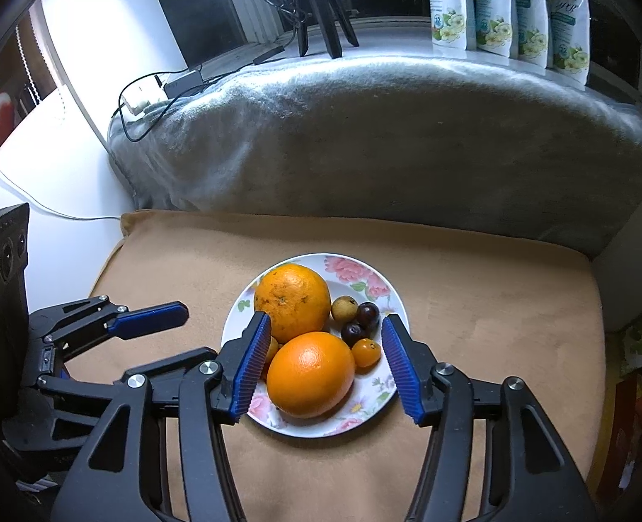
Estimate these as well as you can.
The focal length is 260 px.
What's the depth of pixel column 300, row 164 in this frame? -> 24.5 centimetres
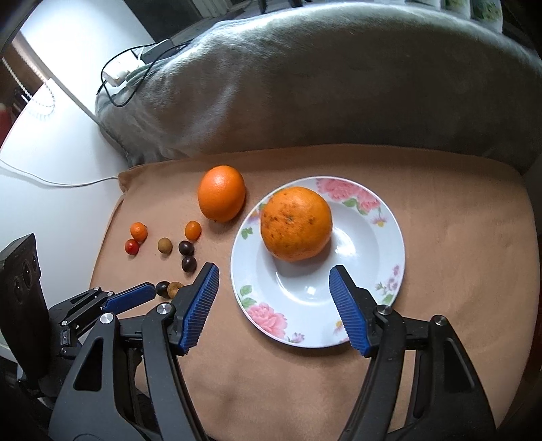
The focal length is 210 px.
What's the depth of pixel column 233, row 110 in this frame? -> 22.8 centimetres
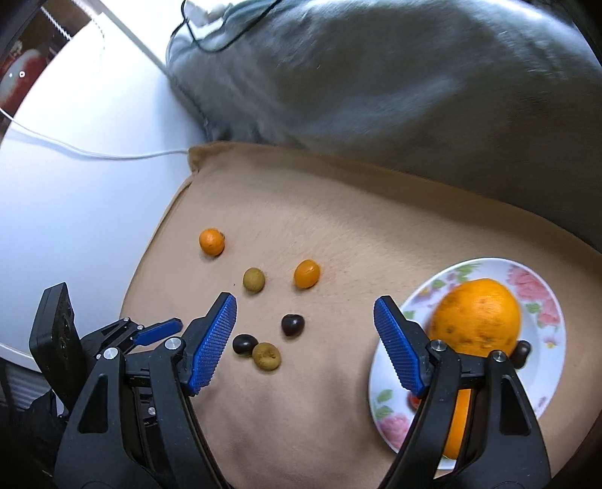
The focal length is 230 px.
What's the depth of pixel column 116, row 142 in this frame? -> 26.1 centimetres
